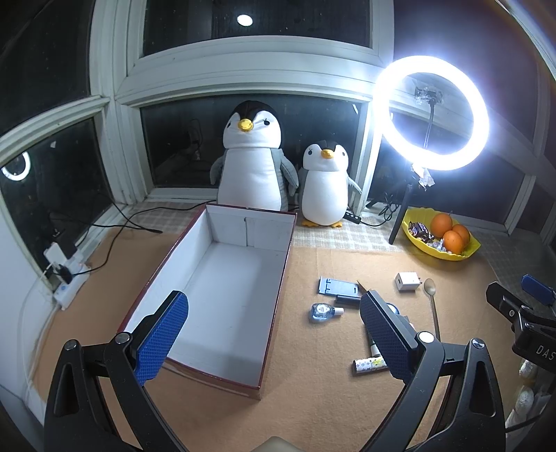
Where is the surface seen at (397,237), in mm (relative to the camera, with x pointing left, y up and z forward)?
(-337, -17, 517)

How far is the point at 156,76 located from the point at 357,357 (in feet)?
2.44

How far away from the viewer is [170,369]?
242 mm

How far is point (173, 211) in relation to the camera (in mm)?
583

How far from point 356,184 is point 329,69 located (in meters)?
0.29

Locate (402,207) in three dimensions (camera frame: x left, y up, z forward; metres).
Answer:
(-0.324, 0.060, 0.466)

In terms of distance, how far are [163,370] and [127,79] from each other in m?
0.69

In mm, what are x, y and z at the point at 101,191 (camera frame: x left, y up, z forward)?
(548, 127, 508)

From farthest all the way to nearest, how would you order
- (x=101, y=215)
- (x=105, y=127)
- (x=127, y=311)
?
(x=101, y=215) → (x=105, y=127) → (x=127, y=311)

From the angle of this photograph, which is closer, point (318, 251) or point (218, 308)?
point (218, 308)

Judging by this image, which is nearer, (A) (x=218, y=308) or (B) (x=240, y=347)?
(B) (x=240, y=347)

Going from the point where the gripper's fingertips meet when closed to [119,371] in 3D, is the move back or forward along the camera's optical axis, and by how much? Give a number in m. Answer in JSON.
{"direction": "back", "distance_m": 0.085}

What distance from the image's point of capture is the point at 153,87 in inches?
15.50

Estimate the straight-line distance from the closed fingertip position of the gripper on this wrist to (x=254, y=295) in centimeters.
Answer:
25.9

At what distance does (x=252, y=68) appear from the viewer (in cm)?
37.0

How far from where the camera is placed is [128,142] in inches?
19.74

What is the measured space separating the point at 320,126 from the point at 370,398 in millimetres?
592

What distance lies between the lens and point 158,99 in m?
0.43

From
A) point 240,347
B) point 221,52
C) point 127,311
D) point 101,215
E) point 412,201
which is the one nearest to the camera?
point 240,347

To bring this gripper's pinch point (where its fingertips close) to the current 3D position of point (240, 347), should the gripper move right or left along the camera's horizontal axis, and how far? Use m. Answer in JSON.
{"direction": "left", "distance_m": 0.052}

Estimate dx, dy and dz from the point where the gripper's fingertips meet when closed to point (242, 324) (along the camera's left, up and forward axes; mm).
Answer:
(52, -119, 194)

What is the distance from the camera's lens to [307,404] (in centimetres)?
22.2

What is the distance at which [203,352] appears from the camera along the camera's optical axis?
280 millimetres

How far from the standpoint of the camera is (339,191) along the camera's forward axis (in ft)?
1.59

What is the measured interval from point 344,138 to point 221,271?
453 mm

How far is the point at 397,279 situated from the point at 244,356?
1.105ft
